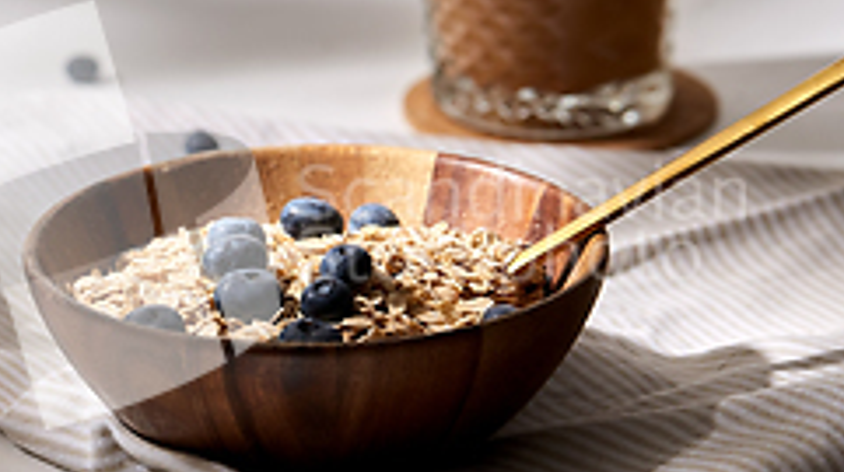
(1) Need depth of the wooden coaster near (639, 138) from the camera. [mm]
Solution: 877 mm
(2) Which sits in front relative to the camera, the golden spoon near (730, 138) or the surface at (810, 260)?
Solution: the golden spoon near (730, 138)
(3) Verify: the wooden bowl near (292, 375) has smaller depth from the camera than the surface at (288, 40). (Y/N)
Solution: Y
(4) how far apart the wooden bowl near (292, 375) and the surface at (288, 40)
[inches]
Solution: 14.4 in
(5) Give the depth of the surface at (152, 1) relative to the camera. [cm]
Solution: 103.6 cm
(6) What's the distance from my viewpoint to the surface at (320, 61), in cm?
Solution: 97.1 cm
